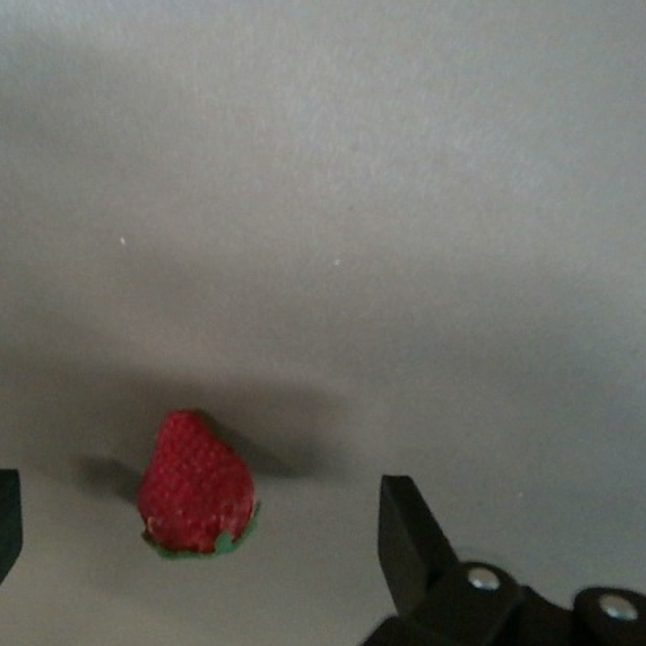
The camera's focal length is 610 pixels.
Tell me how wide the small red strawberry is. 2.9 cm.
